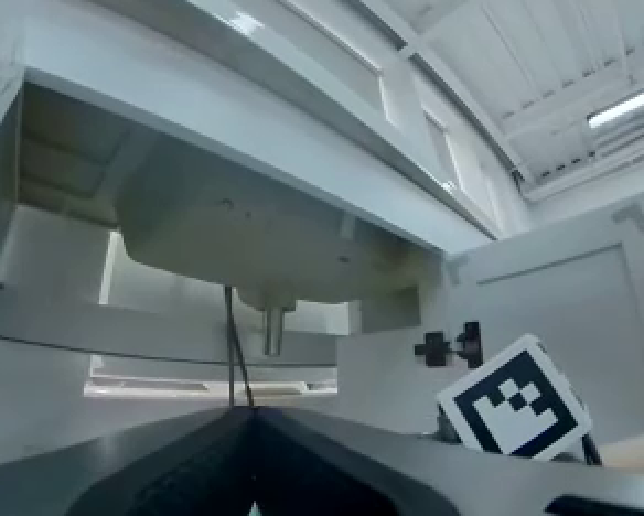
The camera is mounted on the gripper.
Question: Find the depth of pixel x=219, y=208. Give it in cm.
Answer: approximately 32.9 cm

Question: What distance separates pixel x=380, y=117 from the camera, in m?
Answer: approximately 0.402 m

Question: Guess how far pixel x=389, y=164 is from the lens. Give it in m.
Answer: approximately 0.433 m

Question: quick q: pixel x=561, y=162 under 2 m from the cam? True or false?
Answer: false

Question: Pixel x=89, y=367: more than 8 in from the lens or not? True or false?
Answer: true

